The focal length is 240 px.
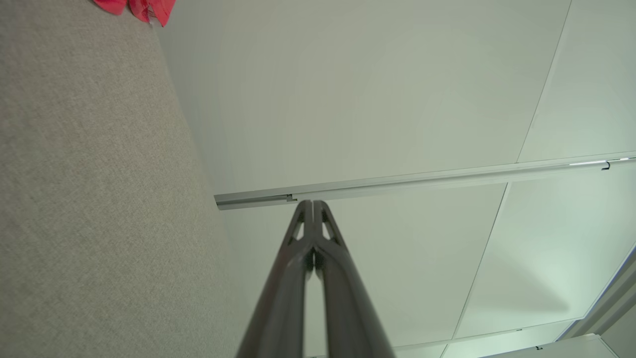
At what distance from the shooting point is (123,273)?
19.5cm

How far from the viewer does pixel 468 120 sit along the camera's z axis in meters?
0.584

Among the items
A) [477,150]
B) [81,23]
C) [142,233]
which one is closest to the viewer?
[81,23]

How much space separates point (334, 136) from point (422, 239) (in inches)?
17.89

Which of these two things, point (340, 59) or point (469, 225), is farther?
point (469, 225)

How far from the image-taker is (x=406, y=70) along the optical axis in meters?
0.521

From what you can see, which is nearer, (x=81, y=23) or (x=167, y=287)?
(x=81, y=23)

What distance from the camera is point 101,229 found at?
0.178 m

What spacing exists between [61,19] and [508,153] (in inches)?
33.17

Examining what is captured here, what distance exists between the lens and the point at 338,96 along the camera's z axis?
0.539 m

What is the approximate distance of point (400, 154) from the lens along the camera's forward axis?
24.57 inches

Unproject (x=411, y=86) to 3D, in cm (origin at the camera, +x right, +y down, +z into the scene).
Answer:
(20.7, -19.2, 53.7)

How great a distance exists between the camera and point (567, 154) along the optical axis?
2.135ft

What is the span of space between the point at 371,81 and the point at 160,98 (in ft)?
1.324

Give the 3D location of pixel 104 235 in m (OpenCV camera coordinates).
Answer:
(-0.160, 0.047, 0.180)

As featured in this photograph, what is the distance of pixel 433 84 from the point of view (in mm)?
537

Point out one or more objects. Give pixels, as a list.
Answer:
- garment [136, 7]

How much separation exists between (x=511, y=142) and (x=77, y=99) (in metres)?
0.819
